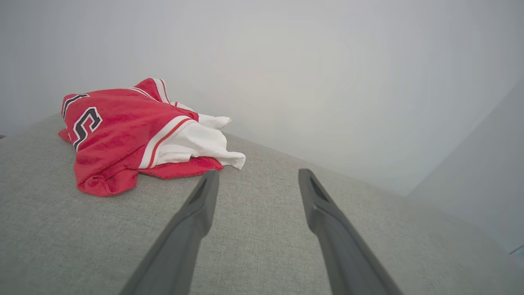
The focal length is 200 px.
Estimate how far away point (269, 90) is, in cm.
54.6
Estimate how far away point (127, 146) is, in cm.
22.8
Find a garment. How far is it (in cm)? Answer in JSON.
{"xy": [131, 135], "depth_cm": 23.0}
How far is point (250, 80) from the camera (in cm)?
53.2
